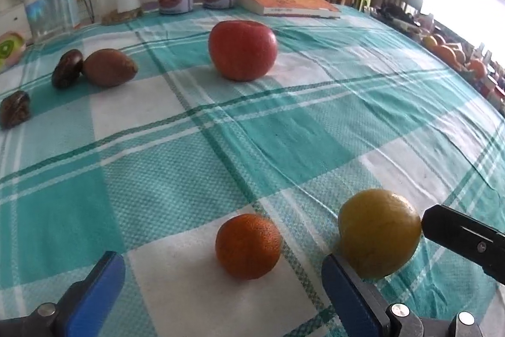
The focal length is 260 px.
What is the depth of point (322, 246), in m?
0.143
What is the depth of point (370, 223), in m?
0.115
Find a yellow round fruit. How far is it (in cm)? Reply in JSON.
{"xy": [378, 232], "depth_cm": 11.1}
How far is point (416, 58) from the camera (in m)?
0.378
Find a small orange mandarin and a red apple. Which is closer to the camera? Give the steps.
Small orange mandarin: at (249, 247), depth ≈ 11.8 cm
Red apple: at (243, 49), depth ≈ 21.8 cm
Compare the depths: 11.8 < 21.8
Closer to the camera: small orange mandarin
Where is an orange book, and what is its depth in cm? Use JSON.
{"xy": [288, 2], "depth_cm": 42.0}
